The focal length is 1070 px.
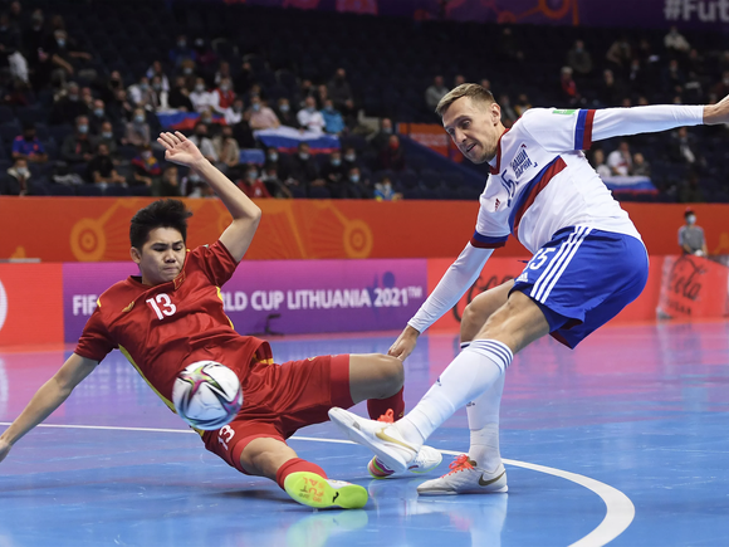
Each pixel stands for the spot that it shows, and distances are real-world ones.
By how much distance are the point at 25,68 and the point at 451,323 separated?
890 centimetres

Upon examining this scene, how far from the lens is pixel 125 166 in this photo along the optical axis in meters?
18.1

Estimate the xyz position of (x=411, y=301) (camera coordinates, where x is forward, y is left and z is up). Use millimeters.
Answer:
(19007, -834, -489)

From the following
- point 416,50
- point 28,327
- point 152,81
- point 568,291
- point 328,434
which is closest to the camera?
point 568,291

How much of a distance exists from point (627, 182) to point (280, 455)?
759 inches

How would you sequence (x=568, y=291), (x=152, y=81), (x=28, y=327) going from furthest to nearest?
(x=152, y=81) > (x=28, y=327) > (x=568, y=291)

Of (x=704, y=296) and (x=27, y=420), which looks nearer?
(x=27, y=420)

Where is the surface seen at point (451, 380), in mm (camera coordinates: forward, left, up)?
(4383, -357, -436)

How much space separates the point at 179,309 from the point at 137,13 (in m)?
19.3

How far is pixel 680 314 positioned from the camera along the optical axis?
2112 cm

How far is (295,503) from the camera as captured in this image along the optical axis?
487 centimetres

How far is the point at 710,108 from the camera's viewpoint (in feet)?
15.3

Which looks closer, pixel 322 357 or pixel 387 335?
pixel 322 357

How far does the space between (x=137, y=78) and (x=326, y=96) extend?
382 centimetres

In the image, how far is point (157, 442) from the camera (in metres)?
6.89

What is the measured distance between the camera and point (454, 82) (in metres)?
26.6

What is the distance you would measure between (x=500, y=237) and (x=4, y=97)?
49.9 ft

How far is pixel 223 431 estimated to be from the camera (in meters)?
5.16

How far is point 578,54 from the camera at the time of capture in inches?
1121

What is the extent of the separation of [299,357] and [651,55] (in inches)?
817

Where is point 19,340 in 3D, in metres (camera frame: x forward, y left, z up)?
(15.87, 5.07, -0.98)

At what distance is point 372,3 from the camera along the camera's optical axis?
28.9 m

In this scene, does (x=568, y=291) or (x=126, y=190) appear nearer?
(x=568, y=291)
